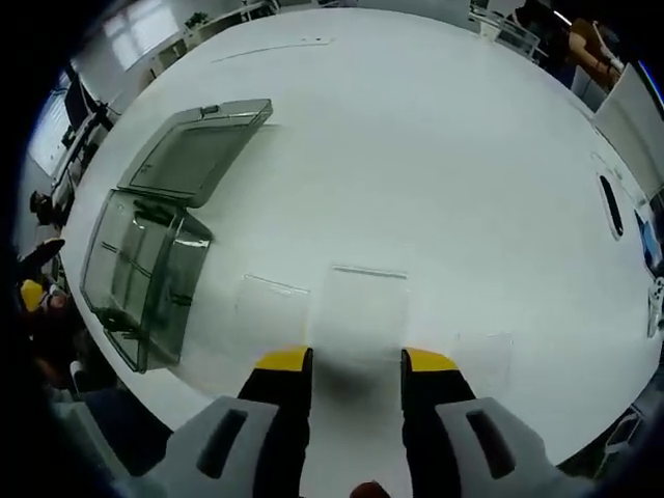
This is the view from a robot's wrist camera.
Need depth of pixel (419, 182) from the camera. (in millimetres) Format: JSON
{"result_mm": 155}
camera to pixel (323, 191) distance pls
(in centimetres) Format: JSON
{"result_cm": 15.4}
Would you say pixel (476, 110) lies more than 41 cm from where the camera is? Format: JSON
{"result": false}
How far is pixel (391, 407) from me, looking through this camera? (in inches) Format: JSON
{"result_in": 4.3}
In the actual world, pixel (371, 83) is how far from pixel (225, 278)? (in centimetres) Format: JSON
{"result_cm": 25.5}
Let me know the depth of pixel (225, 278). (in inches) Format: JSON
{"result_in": 5.3}
